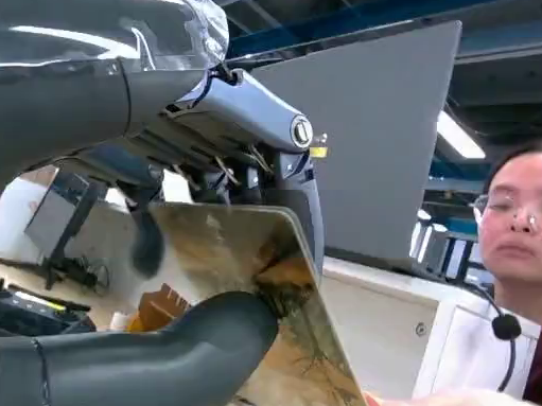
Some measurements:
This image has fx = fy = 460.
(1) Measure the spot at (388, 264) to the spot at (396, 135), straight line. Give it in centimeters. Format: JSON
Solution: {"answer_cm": 14.1}
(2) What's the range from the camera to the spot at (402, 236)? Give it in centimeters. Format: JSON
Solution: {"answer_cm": 45.5}
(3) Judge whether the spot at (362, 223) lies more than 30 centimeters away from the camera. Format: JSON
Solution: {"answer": true}
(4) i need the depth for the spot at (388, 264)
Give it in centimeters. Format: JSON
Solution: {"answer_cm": 46.6}
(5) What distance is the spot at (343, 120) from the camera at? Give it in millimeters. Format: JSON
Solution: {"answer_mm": 553}
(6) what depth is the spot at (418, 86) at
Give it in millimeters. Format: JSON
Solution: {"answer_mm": 494}
